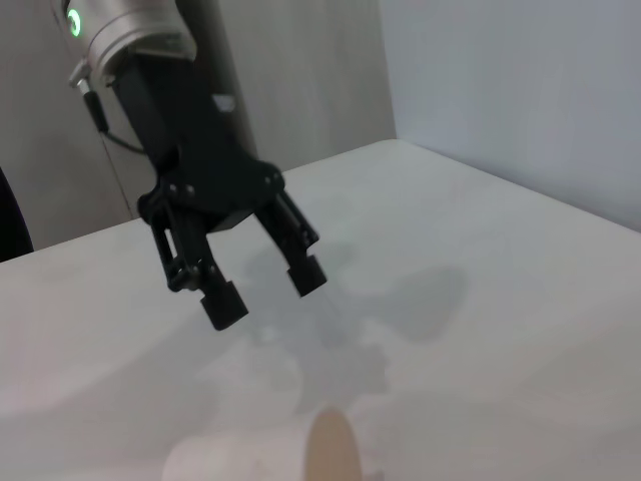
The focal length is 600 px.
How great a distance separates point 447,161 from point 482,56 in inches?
5.82

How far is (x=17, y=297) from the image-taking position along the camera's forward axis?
609 millimetres

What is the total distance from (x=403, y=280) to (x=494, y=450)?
194mm

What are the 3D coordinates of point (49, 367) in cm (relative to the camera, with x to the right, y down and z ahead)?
(-22.2, 10.0, 49.0)

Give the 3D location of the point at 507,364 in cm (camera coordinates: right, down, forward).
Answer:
(11.8, 8.0, 40.0)

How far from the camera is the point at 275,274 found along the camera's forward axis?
56.2 centimetres

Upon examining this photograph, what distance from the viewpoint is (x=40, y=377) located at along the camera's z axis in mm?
479

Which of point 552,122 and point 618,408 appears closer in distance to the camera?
point 618,408

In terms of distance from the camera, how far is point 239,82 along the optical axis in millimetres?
1580

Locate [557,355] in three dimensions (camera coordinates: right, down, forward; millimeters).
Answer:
(150, 74, 400)

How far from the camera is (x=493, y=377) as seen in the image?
1.287 feet

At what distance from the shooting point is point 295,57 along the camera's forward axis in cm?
119.5

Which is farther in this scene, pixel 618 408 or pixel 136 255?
pixel 136 255

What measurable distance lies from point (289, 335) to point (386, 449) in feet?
0.468

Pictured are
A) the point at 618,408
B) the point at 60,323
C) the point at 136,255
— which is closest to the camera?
the point at 618,408

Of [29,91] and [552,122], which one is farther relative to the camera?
[29,91]

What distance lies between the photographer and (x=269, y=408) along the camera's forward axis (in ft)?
1.320

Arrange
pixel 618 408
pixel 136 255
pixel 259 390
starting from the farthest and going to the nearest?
pixel 136 255
pixel 259 390
pixel 618 408

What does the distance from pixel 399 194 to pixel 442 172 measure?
0.070m

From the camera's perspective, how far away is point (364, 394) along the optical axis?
0.399 m

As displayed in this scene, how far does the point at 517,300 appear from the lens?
460mm

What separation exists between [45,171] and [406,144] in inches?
42.39

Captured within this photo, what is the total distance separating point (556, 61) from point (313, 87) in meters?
0.684
